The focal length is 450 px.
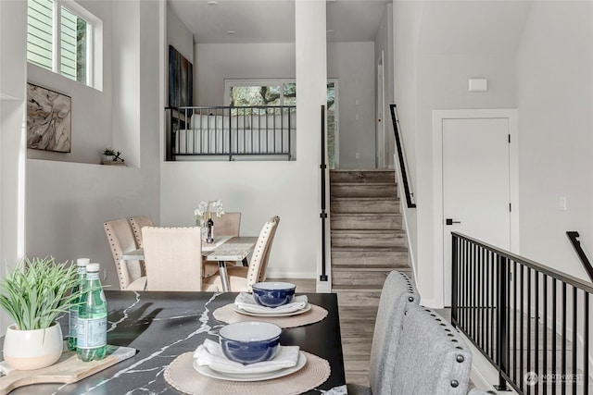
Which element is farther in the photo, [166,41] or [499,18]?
[166,41]

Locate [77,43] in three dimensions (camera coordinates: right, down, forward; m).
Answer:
(-2.46, -1.74, 5.03)

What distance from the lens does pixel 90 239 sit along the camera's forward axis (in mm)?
4668

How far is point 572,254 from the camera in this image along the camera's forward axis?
3779mm

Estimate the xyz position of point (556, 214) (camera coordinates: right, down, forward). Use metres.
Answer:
(2.34, 0.15, 4.03)

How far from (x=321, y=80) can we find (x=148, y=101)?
237cm

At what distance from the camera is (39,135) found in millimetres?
4211

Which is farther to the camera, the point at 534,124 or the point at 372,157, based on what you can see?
the point at 372,157

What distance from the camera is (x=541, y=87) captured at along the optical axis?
14.1 feet

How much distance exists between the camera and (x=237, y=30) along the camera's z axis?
8.48m

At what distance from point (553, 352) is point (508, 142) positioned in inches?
121

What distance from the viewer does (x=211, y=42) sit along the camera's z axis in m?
9.16

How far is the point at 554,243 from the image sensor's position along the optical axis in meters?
4.06

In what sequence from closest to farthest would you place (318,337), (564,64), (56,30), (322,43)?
(318,337) → (564,64) → (56,30) → (322,43)

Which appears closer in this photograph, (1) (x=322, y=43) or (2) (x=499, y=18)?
(2) (x=499, y=18)

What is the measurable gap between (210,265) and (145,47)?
3154mm

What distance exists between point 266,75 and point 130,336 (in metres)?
8.49

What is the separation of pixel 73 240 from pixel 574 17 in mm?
4907

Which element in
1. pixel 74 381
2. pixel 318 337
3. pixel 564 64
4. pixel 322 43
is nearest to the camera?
pixel 74 381

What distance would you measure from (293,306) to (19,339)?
86 centimetres

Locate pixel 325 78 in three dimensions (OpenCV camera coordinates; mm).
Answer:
(413, -1691, 6328)

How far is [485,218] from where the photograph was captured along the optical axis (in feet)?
16.0

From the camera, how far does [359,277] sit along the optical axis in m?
4.97
